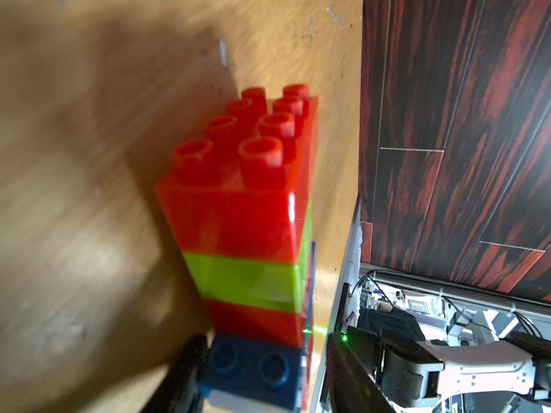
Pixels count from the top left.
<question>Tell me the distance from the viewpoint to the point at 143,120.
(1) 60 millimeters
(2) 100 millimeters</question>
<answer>(1)</answer>
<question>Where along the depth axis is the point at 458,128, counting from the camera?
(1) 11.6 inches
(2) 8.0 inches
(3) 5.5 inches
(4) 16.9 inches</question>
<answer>(4)</answer>
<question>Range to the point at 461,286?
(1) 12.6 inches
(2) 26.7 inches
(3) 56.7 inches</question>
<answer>(2)</answer>
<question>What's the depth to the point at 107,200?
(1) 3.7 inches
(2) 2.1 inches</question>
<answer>(2)</answer>
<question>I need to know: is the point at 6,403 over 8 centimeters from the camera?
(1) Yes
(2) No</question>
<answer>(2)</answer>
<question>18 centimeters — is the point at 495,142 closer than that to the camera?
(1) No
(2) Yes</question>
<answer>(1)</answer>
